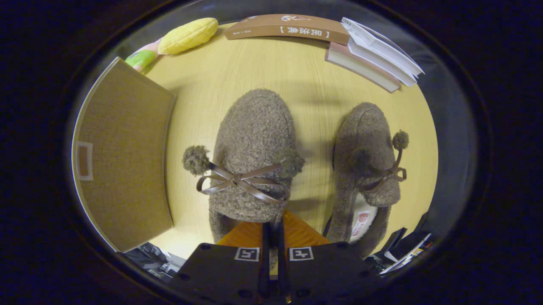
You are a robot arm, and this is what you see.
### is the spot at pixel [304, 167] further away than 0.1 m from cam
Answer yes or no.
Yes

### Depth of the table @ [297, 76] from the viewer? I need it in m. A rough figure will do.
0.19 m

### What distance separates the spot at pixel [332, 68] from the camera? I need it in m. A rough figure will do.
0.19 m

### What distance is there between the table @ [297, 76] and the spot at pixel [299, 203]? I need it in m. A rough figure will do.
0.23 m

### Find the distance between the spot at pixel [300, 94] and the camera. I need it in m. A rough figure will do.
0.19 m

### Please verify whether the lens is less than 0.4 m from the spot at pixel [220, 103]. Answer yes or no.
Yes

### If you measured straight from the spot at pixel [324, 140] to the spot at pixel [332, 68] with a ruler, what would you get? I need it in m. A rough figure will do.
0.17 m

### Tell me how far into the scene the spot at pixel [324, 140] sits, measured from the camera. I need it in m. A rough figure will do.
0.19 m

